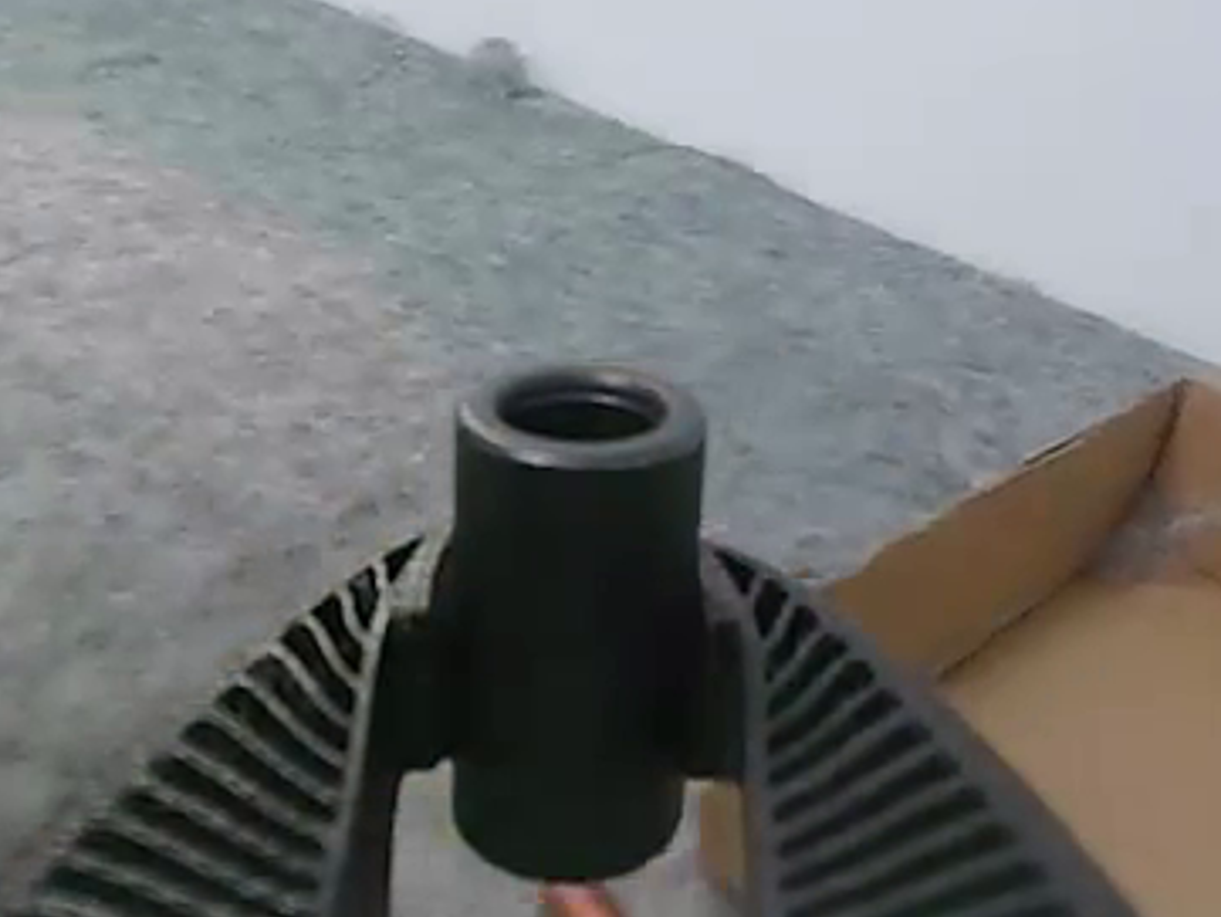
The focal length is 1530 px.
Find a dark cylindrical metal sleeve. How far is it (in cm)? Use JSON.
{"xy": [566, 610], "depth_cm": 10.8}
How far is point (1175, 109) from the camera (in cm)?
43.5
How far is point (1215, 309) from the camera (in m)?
0.443
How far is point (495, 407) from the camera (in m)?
0.111
